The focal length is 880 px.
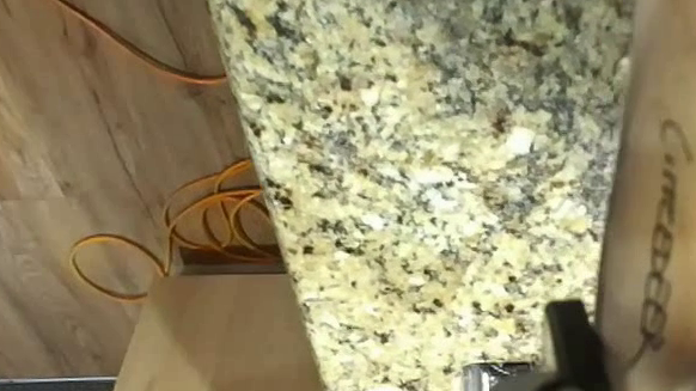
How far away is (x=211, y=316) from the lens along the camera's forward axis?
5.531 feet

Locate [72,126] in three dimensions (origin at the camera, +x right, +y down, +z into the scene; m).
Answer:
(-0.472, -0.116, 1.657)

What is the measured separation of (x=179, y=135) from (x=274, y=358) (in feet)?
1.401

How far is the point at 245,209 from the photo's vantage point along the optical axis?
173.9 centimetres

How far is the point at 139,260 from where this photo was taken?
1.885 m

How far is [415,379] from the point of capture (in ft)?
1.896

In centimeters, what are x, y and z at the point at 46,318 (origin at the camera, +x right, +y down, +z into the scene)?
(-65.9, 27.9, 206.9)

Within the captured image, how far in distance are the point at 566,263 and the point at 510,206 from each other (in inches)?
2.23

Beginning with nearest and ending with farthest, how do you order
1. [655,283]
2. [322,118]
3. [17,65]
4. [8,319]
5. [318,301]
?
[655,283] → [322,118] → [318,301] → [17,65] → [8,319]

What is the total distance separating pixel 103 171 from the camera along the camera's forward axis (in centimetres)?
172.2

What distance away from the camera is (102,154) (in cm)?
169.3

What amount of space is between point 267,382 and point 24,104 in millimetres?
630

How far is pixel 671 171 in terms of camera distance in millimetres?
139

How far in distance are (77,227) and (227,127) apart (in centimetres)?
43.8

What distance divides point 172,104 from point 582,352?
4.920 feet

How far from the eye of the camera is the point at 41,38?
5.031 ft

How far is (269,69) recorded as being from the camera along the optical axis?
0.417 meters

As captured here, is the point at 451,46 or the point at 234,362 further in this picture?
the point at 234,362

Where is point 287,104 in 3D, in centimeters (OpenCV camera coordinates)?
(-2.7, -4.2, 42.9)

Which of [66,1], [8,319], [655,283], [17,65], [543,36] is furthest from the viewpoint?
[8,319]

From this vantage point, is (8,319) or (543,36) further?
(8,319)

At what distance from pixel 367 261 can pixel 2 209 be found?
1488 mm

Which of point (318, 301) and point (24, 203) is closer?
point (318, 301)
